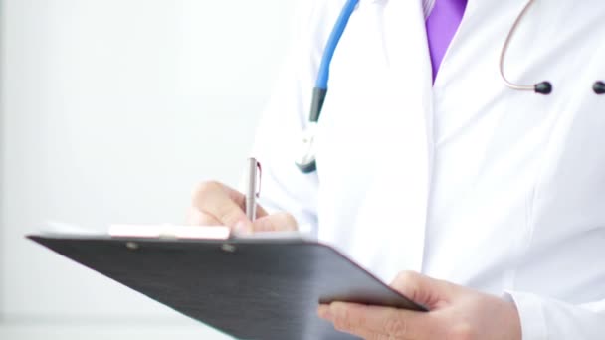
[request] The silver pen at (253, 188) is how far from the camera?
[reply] Roughly 1.43 meters
